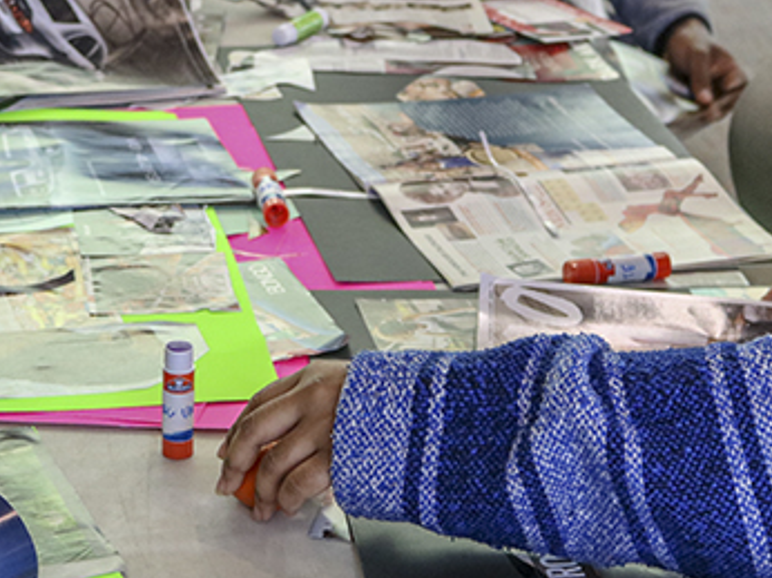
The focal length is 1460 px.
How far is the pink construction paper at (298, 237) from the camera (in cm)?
134.0
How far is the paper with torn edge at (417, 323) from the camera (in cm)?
121.6
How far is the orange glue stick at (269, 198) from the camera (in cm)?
136.9
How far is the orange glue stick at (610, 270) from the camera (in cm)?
130.3
